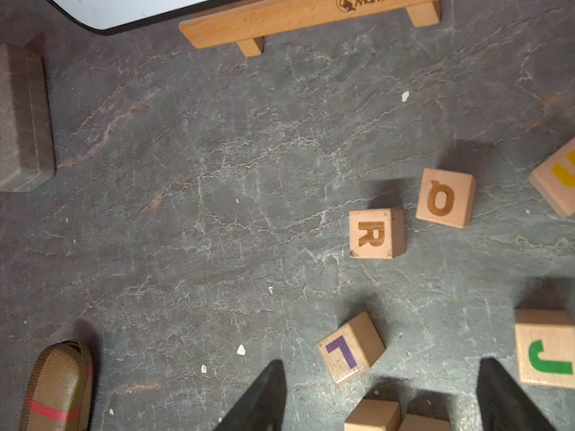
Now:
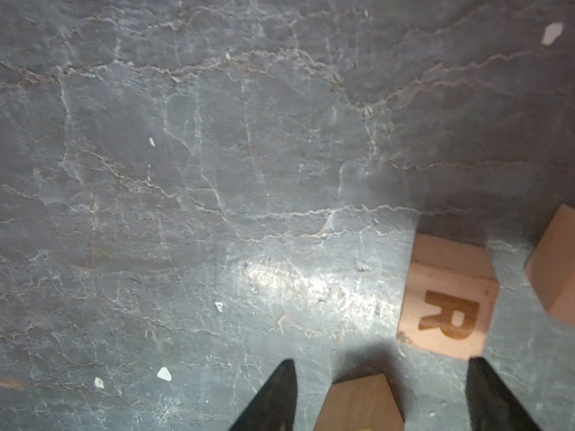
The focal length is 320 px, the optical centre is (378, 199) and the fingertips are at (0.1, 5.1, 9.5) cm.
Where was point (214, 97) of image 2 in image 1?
[264, 170]
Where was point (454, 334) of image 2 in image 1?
[376, 243]
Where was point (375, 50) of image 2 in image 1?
[332, 126]
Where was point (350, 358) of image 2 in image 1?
[346, 306]
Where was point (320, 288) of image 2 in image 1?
[323, 260]
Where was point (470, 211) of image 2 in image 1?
[391, 191]
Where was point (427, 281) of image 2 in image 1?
[357, 217]
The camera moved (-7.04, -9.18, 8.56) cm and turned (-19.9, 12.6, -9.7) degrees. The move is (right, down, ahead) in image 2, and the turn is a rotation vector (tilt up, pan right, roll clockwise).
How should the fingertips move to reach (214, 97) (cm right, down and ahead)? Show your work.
Match in image 1: (264, 170)
Lens distortion: small
Corrected for the turn = (264, 170) rotated by (19.9, -12.6, 9.7) degrees = (175, 6)
Disparity in y = 6 − 97 = -91 px
Pixels from centre = 6 − 199 = -193 px
Depth = (focal length × move down − pixels from centre × move ahead) ÷ disparity = (320 × (-9.18) − (-193) × 8.56) ÷ (-91) = (-2937.6 − (-1652.08)) ÷ (-91) = -1285.52 ÷ (-91) = 14.1 cm
Right of the camera ≈ -7.2 cm
Down from the camera ≈ -4.2 cm
From the fingertips = (right, down, depth) − fingertips = (-7.2, -4.2, 14.1) − (0.1, 5.1, 9.5) = (-7.3, -9.3, 4.6) cm
Would the fingertips close on that exact spot? no
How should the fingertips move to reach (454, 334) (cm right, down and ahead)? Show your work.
Match in image 1: (376, 243)
Lens distortion: small
Corrected for the turn = (376, 243) rotated by (19.9, -12.6, 9.7) degrees = (305, 123)
Disparity in y = 123 − 334 = -211 px
Pixels from centre = 123 − 199 = -76 px
Depth = (focal length × move down − pixels from centre × move ahead) ÷ disparity = (320 × (-9.18) − (-76) × 8.56) ÷ (-211) = (-2937.6 − (-650.56)) ÷ (-211) = -2287.04 ÷ (-211) = 10.8 cm
Right of the camera ≈ 2.6 cm
Down from the camera ≈ 4.3 cm
From the fingertips = (right, down, depth) − fingertips = (2.6, 4.3, 10.8) − (0.1, 5.1, 9.5) = (2.5, -0.8, 1.3) cm
Would the fingertips close on that exact spot? no
